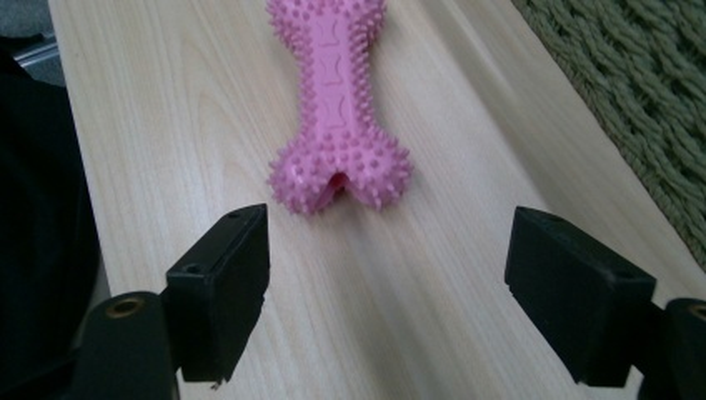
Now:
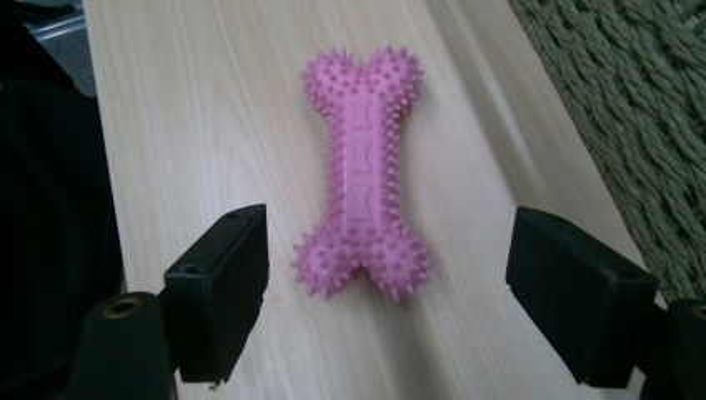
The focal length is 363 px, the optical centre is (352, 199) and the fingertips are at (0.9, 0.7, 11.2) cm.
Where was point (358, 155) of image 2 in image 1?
[327, 68]
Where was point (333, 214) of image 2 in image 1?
[307, 126]
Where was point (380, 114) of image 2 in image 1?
[347, 31]
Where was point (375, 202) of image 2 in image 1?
[348, 109]
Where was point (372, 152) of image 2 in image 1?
[341, 64]
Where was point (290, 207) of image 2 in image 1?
[266, 142]
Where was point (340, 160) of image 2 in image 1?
[310, 76]
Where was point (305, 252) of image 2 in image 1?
[281, 164]
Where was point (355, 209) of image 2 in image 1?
[328, 117]
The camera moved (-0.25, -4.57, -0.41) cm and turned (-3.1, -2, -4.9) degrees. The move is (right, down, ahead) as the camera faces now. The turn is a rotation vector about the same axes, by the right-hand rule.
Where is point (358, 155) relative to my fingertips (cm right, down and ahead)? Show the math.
Same point in image 1: (327, 68)
Lens distortion: small
With the camera's turn undone = (327, 68) rotated by (3.1, 2, 4.9) degrees = (352, 44)
Shift in y = 44 − 155 = -111 px
Pixels from centre = 44 − 199 = -155 px
Depth = (focal length × move down − pixels from centre × move ahead) ÷ shift = (363 × (-4.57) − (-155) × (-0.41)) ÷ (-111) = (-1658.91 − 63.55) ÷ (-111) = -1722.46 ÷ (-111) = 15.5 cm
Right of the camera = (x − centre x) × depth ÷ focal length = (358 − 352) × 15.5 ÷ 363 = 0.3 cm
Down from the camera = (y − centre y) × depth ÷ focal length = (155 − 199) × 15.5 ÷ 363 = -1.9 cm
Offset = (right, down, depth) − fingertips = (0.3, -1.9, 15.5) − (0.9, 0.7, 11.2) = (-0.6, -2.6, 4.3) cm
Is that point where the fingertips would close? no
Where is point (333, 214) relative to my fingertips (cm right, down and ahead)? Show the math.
Same point in image 1: (307, 126)
Lens distortion: small
With the camera's turn undone = (307, 126) rotated by (3.1, 2, 4.9) degrees = (327, 103)
Shift in y = 103 − 214 = -111 px
Pixels from centre = 103 − 199 = -96 px
Depth = (focal length × move down − pixels from centre × move ahead) ÷ shift = (363 × (-4.57) − (-96) × (-0.41)) ÷ (-111) = (-1658.91 − 39.36) ÷ (-111) = -1698.27 ÷ (-111) = 15.3 cm
Right of the camera = (x − centre x) × depth ÷ focal length = (333 − 352) × 15.3 ÷ 363 = -0.8 cm
Down from the camera = (y − centre y) × depth ÷ focal length = (214 − 199) × 15.3 ÷ 363 = 0.6 cm
Offset = (right, down, depth) − fingertips = (-0.8, 0.6, 15.3) − (0.9, 0.7, 11.2) = (-1.7, -0.1, 4.1) cm
Is that point where the fingertips would close? no
